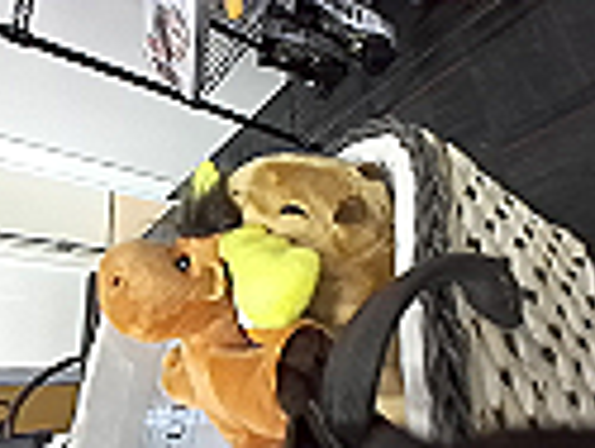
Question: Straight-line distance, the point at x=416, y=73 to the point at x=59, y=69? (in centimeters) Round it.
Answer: The direct distance between the point at x=416, y=73 and the point at x=59, y=69 works out to 126 centimeters.

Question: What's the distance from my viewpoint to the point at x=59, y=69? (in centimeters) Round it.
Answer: The point at x=59, y=69 appears at a camera distance of 148 centimeters.

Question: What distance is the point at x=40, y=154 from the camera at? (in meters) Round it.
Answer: Seen from the camera, the point at x=40, y=154 lies at a depth of 1.85 meters.

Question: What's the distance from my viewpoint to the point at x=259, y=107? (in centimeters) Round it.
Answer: The point at x=259, y=107 lies at roughly 184 centimeters from the camera.

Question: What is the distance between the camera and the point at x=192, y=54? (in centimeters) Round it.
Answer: The distance between the lens and the point at x=192, y=54 is 95 centimeters.

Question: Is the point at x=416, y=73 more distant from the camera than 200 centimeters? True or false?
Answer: false

